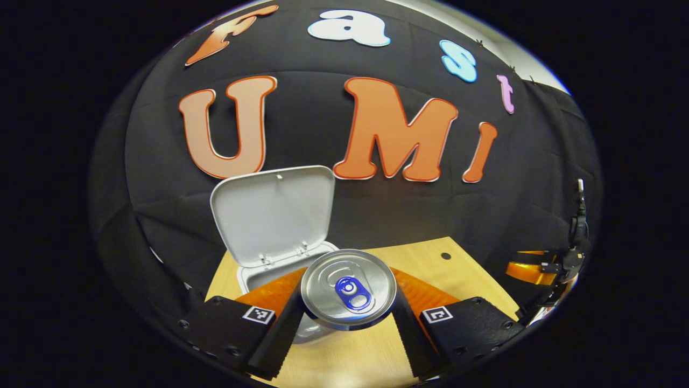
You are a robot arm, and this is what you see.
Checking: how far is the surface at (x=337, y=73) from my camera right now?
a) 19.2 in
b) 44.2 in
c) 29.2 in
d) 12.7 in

d)

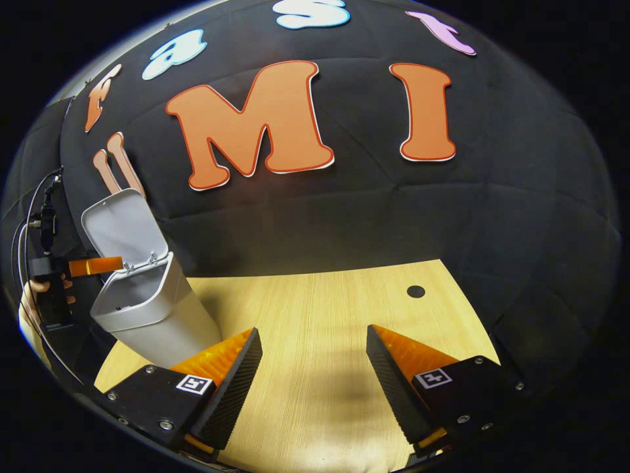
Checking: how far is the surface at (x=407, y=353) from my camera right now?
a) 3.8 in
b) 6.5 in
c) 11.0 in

a)

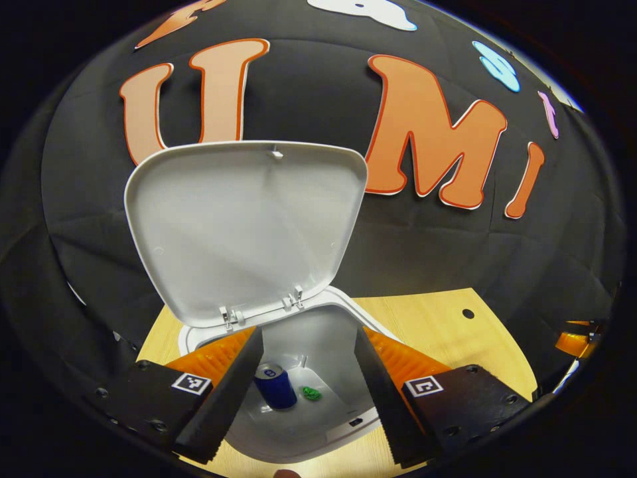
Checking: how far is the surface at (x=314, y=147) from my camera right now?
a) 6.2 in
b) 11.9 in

a)

